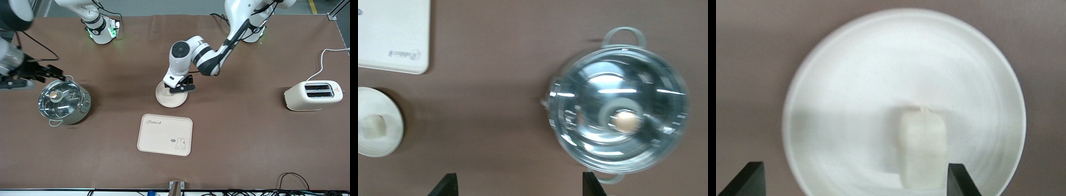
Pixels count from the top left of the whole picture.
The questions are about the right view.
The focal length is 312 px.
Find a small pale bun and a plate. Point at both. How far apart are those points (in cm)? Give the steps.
Small pale bun: at (921, 147), depth ≈ 25.4 cm
Plate: at (850, 101), depth ≈ 26.6 cm
Gap across the image ≈ 7.0 cm
Depth gap = 26.6 - 25.4 = 1.2 cm
Distance = √(gap across the image² + depth gap²) = √(7.0² + 1.2²) = 7.1 cm
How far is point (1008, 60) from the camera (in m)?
0.266
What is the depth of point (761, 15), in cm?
26.0
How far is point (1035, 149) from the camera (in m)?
0.277
